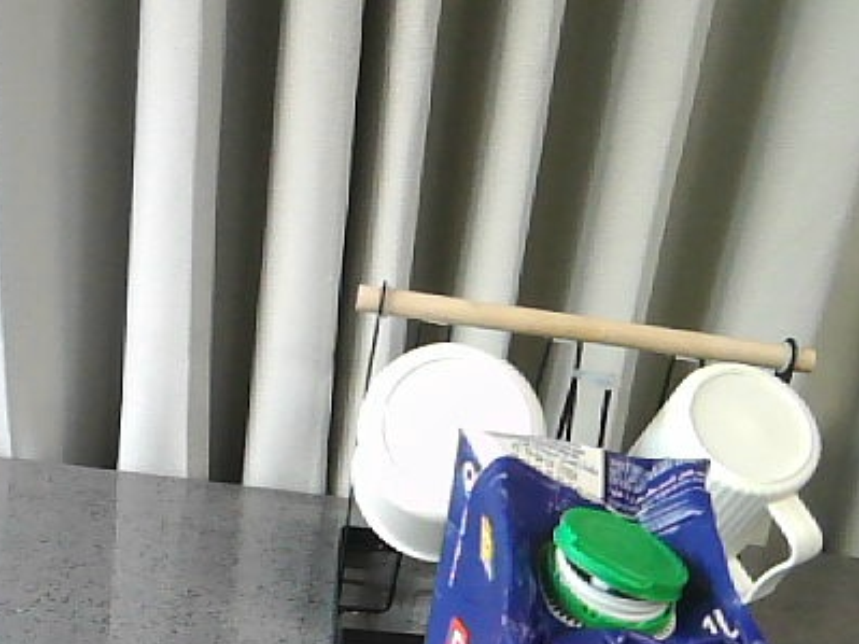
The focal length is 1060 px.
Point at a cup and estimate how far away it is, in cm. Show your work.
Pixel: (730, 416)
Endpoints: (683, 383), (816, 555)
Span in pixels = √((816 − 683)² + (555 − 383)²) = 217 px
Real span ≈ 10.0 cm
Distance = focal length × real span ÷ span in pixels = 1060 × 10.0 ÷ 217 = 48.8 cm
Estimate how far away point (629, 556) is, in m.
0.220
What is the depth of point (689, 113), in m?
0.645
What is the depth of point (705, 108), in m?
0.669
